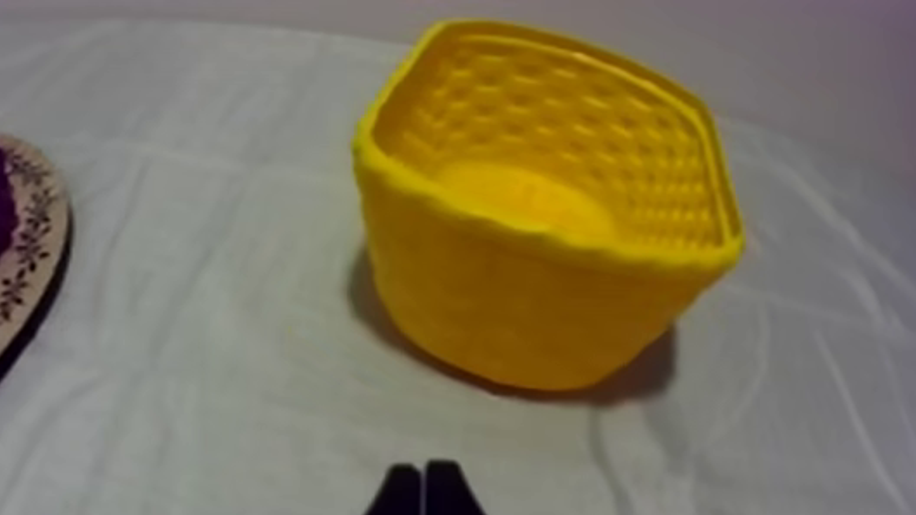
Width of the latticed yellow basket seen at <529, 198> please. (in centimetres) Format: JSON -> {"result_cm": 16.2}
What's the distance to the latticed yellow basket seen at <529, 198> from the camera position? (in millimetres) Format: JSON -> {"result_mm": 449}
